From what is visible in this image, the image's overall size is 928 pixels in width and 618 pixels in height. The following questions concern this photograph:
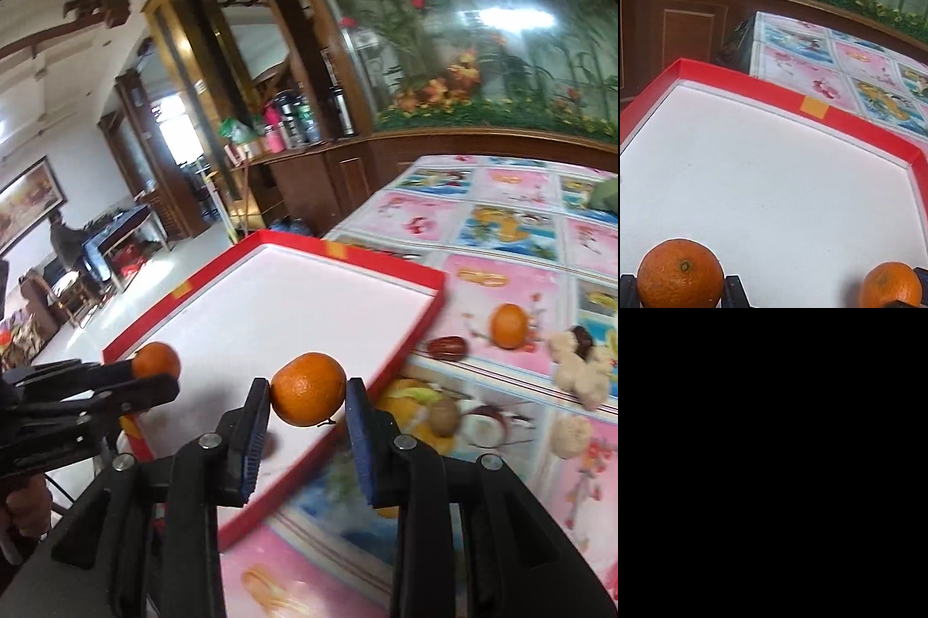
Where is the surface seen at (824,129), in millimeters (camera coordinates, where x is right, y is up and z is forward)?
(50, 24, 305)

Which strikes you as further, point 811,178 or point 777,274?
point 811,178

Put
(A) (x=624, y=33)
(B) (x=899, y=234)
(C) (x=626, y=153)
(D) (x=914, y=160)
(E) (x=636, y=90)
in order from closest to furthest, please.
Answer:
(C) (x=626, y=153) < (B) (x=899, y=234) < (D) (x=914, y=160) < (A) (x=624, y=33) < (E) (x=636, y=90)

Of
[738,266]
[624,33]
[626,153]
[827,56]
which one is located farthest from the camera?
[624,33]

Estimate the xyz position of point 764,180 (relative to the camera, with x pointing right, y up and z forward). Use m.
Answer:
(-0.007, -0.019, 0.221)

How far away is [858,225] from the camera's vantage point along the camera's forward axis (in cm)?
22.2

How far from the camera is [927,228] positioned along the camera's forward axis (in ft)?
0.815

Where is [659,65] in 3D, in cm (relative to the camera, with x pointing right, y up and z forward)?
(-53.4, 44.9, 141.9)

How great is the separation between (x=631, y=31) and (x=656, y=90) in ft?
4.258

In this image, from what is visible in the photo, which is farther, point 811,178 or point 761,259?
point 811,178

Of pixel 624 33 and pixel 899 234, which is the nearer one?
pixel 899 234

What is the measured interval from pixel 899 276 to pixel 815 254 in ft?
0.199

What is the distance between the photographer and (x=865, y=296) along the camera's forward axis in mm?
144

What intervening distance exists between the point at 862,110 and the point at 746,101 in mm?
183

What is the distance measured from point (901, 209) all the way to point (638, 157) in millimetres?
220

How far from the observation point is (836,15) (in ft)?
4.137

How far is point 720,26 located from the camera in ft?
4.268

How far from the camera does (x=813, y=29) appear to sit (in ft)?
2.081

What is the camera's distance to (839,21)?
1.274 metres

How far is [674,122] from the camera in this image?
0.784ft

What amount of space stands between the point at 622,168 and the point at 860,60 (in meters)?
0.528

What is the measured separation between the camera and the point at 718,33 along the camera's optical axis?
4.343 feet

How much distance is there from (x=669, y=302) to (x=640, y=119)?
15.9 centimetres
